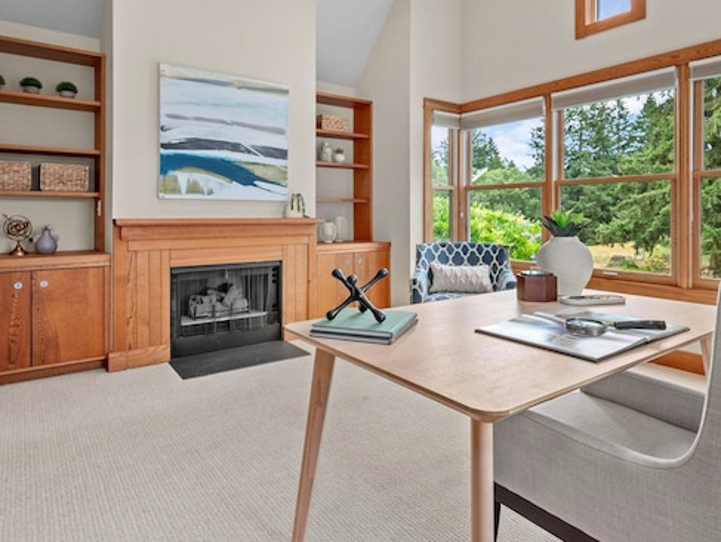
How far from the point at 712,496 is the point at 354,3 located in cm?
486

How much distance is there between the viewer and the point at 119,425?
2682mm

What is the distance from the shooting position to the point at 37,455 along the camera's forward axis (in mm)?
2372

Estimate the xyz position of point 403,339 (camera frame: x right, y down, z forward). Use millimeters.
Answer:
(116, 178, 1287)

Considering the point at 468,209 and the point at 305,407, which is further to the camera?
the point at 468,209

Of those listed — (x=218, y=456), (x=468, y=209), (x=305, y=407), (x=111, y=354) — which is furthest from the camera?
(x=468, y=209)

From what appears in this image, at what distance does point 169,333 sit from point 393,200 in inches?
92.8

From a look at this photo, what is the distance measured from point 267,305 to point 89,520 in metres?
2.49

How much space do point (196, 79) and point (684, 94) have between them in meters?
3.56

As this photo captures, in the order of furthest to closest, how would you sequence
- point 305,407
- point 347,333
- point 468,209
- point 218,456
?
point 468,209 > point 305,407 > point 218,456 > point 347,333

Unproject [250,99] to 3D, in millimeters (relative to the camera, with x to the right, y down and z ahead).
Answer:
(-877, -1391, 3998)

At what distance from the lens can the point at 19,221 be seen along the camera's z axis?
3.70 meters

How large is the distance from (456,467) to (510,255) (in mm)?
2725

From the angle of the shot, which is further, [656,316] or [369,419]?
[369,419]

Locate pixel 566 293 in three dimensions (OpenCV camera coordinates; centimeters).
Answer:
(78, 9, 181)

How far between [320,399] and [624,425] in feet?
2.83

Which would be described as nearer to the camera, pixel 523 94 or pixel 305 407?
pixel 305 407

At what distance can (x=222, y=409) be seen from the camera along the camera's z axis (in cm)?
286

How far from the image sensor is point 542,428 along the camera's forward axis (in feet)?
3.54

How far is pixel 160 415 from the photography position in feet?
9.18

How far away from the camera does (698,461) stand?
2.73 ft

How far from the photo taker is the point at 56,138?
3.98 meters

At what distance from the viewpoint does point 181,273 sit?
3.83m
